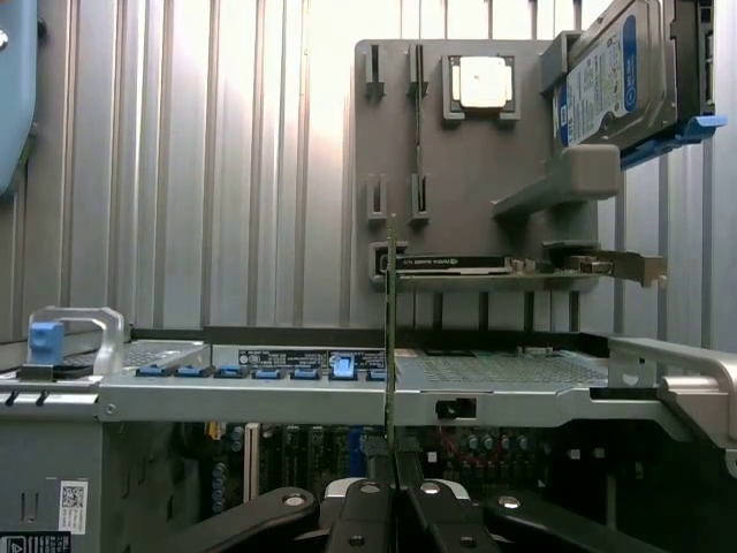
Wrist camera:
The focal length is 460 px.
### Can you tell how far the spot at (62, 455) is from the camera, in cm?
21.9 cm from the camera.

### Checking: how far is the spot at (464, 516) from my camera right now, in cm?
Somewhere near 8.6 cm.

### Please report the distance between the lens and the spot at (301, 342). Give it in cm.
Around 37.2 cm.

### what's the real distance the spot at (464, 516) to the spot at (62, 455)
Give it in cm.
roughly 21.8 cm

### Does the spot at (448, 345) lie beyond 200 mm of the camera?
Yes

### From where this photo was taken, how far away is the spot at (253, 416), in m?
About 0.217 m.

